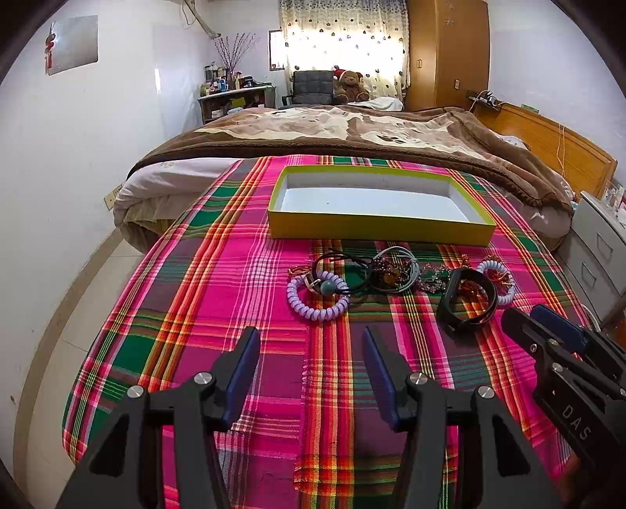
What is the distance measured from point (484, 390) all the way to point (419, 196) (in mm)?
337

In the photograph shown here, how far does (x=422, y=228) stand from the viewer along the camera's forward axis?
0.24 meters

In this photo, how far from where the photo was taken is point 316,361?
0.16 meters

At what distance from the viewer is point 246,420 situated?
126 millimetres

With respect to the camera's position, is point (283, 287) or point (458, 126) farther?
point (458, 126)

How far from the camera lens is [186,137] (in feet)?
2.35

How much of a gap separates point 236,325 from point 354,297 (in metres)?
0.10

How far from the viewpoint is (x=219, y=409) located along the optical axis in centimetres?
6.4

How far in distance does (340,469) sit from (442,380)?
0.09 m

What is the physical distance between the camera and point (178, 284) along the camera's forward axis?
21.2 centimetres

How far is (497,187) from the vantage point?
529 mm

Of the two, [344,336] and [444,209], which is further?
[444,209]

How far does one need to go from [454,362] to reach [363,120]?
4.855 feet

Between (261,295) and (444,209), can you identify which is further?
(444,209)

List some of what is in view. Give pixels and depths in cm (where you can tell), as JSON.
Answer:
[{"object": "plaid cloth", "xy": [219, 282], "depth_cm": 21.4}, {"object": "purple coil bracelet", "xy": [317, 300]}]

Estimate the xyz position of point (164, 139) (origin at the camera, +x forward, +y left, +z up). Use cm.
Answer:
(147.8, 116.5, 105.1)

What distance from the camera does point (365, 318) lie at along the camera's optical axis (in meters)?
0.18

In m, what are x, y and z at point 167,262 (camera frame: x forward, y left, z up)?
(0.234, 0.157, 0.008)
